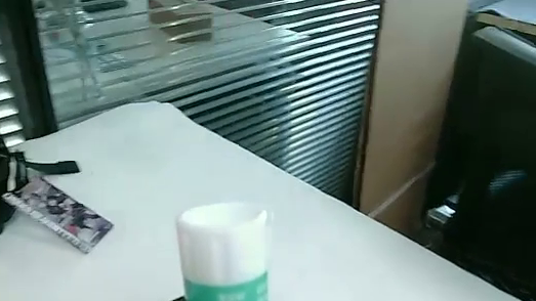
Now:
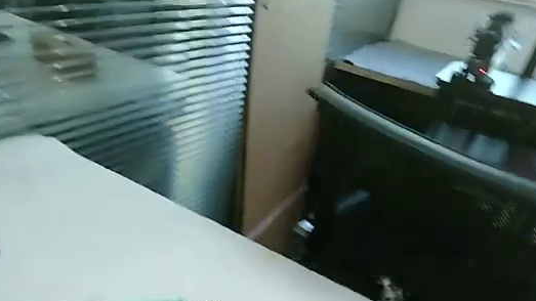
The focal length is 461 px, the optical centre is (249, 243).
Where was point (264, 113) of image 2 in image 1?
[393, 74]
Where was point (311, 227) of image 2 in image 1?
[451, 212]
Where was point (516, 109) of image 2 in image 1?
out of view
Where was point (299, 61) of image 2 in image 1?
[438, 13]
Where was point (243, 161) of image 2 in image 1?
[364, 130]
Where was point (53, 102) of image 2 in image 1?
[170, 67]
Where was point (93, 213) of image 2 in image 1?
[208, 187]
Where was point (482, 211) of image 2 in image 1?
out of view
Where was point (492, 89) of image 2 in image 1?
out of view
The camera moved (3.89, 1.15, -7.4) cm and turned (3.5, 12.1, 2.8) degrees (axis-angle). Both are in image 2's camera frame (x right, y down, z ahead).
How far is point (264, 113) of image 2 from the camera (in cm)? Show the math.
Same point in image 1: (393, 74)
Lens distortion: small
Without the rotation = (393, 74) rotated by (-3.5, -12.1, -2.8) degrees = (282, 107)
Shift in x = 282 - 264 = 18 px
Pixels from centre = 282 - 249 = 33 px
Depth = (focal length · move right - pixels from centre · move ahead) / shift = (461 · 3.89 - 33 · (-7.4)) / 18 = (1793.29 - (-244.2)) / 18 = 2037.49 / 18 = 113.2 cm
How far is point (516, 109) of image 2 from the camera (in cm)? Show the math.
Same point in image 1: out of view, so can't triangulate
Depth ≈ 105.6 cm
